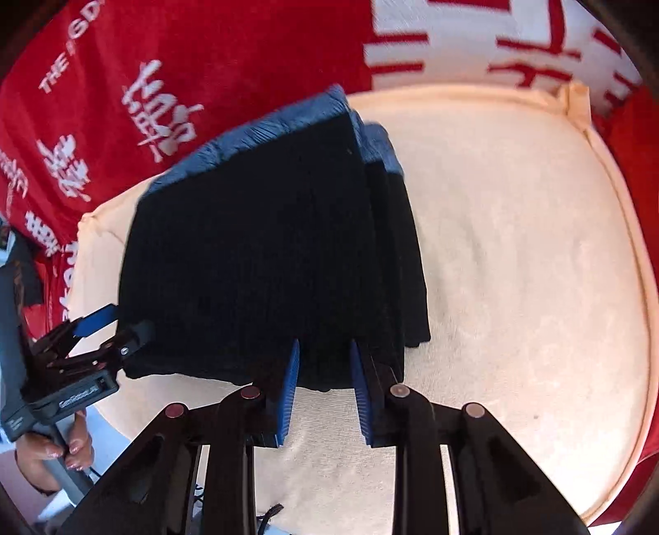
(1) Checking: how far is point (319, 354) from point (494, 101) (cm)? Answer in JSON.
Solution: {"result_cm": 28.8}
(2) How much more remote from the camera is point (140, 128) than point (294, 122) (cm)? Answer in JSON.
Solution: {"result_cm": 8.6}
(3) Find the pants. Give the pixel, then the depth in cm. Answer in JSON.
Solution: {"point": [274, 254], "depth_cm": 13.5}
